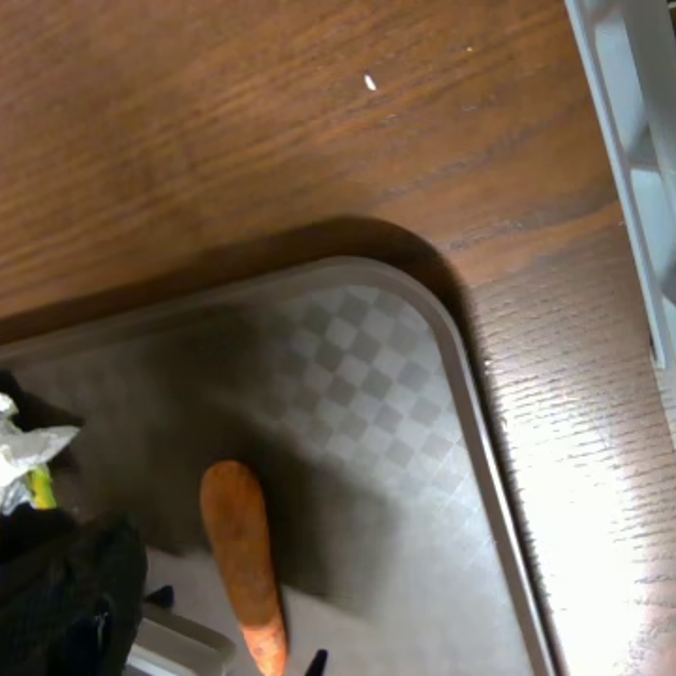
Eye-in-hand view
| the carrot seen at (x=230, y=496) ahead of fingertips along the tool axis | 15.4 centimetres |
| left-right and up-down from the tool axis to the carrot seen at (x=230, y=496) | left 9.2 centimetres, down 11.5 centimetres |
